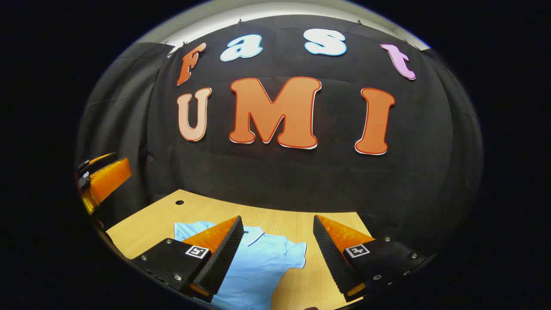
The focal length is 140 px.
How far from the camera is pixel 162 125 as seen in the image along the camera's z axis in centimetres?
61.6

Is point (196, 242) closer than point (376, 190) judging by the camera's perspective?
Yes

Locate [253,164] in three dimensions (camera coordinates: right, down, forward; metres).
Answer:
(-0.094, 0.026, 0.570)

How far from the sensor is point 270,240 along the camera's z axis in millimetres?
395

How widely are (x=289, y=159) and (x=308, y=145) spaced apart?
95 millimetres

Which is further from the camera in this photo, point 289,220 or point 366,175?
point 289,220

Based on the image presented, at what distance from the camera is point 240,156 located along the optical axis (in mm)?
571

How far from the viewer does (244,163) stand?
578 millimetres

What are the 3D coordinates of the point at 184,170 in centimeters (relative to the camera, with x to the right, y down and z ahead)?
(-53.1, 7.6, 67.6)

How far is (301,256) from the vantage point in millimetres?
325

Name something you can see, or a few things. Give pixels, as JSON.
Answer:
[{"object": "shirt", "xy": [258, 266]}]

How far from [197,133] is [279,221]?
597 mm

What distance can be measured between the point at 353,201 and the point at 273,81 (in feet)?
2.207

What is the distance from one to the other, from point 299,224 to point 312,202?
0.131 m

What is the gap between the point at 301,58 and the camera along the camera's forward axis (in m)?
0.409

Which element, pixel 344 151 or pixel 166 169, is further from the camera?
pixel 166 169

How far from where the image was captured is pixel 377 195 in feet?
1.623

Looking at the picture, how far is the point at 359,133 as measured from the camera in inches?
17.55
